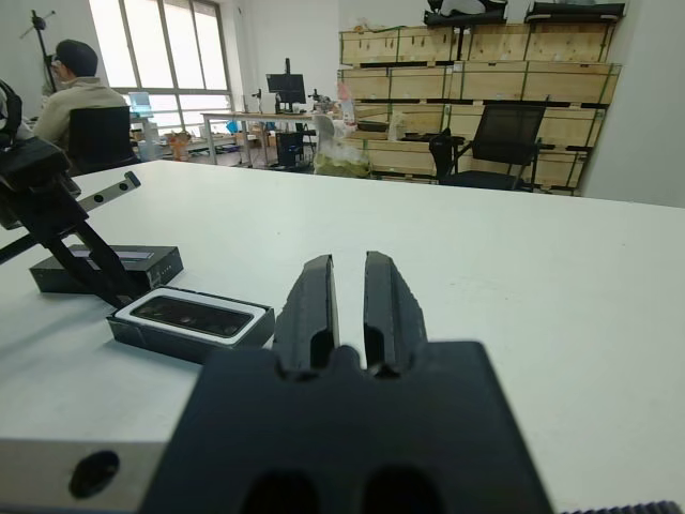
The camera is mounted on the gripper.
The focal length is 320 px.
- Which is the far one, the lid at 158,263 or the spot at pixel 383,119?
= spot at pixel 383,119
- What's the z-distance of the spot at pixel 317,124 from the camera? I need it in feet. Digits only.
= 8.5
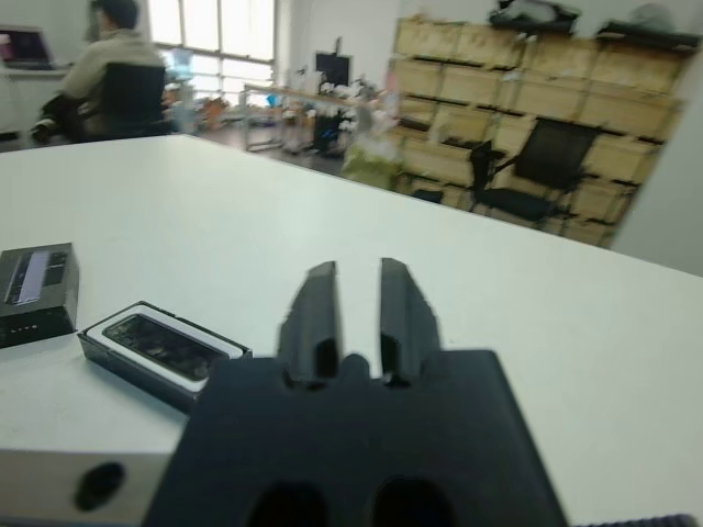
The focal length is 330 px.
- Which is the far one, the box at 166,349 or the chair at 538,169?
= chair
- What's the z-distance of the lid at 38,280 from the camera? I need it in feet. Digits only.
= 0.8
